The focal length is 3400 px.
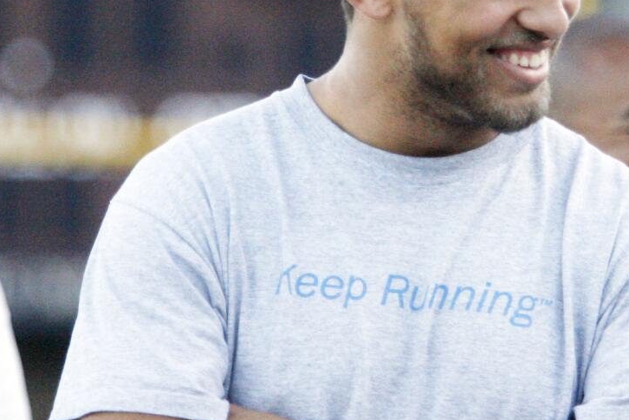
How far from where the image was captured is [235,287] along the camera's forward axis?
422 cm

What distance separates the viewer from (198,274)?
13.8 ft

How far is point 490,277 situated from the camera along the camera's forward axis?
4.20 meters

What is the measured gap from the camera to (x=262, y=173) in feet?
14.3

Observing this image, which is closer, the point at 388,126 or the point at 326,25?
the point at 388,126

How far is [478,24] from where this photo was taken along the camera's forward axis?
4.31 m

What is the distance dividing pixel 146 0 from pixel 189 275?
15.6 m

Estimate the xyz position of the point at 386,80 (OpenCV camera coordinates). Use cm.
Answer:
(9, -17, 446)

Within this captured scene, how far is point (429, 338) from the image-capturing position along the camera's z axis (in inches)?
162

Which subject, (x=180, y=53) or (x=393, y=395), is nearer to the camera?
(x=393, y=395)

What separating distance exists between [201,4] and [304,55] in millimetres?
717

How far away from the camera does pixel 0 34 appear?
2000 centimetres

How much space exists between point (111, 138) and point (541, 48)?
1529 cm

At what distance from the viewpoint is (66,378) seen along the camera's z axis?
4220 mm

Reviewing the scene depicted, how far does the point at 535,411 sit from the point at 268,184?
1.55 feet

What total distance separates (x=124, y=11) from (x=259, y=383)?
1575 centimetres

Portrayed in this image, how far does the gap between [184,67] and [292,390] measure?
613 inches

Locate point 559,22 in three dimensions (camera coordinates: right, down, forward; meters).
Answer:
(0.31, -0.24, 4.35)

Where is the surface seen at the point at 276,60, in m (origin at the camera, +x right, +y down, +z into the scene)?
(-0.22, -0.86, 19.60)

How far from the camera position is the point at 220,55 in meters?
19.7
